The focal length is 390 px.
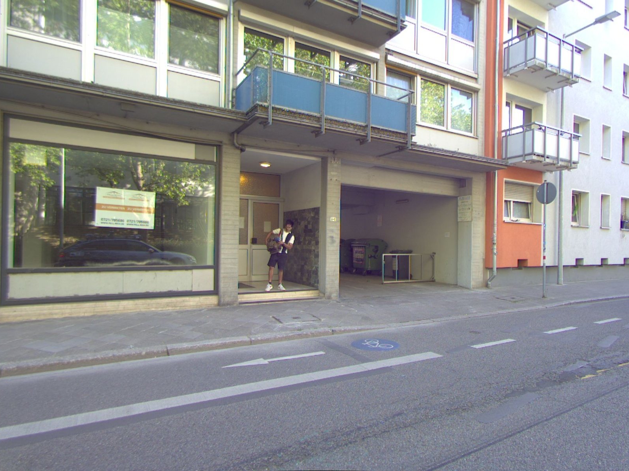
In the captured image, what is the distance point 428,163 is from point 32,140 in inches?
364

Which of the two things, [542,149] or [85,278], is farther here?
[542,149]

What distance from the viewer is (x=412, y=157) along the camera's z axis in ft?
34.6

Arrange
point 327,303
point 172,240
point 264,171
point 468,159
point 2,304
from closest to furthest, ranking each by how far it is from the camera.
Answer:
point 2,304 < point 327,303 < point 468,159 < point 264,171 < point 172,240

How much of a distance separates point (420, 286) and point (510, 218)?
4151 millimetres

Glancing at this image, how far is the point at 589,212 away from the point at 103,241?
21911mm

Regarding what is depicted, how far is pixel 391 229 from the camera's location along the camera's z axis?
50.8 feet

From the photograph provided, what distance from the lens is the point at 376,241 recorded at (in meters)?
15.3

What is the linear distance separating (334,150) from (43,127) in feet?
19.2

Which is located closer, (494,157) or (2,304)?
(2,304)

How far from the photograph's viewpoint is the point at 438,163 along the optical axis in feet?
36.6

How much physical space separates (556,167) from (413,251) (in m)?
5.66

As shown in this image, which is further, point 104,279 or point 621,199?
point 621,199

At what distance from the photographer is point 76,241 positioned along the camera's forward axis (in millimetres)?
18990

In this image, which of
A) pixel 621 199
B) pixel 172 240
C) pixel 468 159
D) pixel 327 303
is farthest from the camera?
pixel 621 199

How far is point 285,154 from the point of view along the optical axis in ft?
30.4

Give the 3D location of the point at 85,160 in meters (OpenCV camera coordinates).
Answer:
(-4.85, -1.53, 8.37)

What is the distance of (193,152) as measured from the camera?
26.5 feet

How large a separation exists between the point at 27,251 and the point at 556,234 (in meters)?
16.9

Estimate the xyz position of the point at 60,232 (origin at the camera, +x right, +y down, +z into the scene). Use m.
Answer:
(-11.58, -0.12, 17.97)

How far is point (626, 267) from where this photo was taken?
1697 cm

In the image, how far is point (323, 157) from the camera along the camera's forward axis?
31.0 feet

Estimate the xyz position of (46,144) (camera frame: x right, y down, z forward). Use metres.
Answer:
(-4.72, -1.55, 6.98)
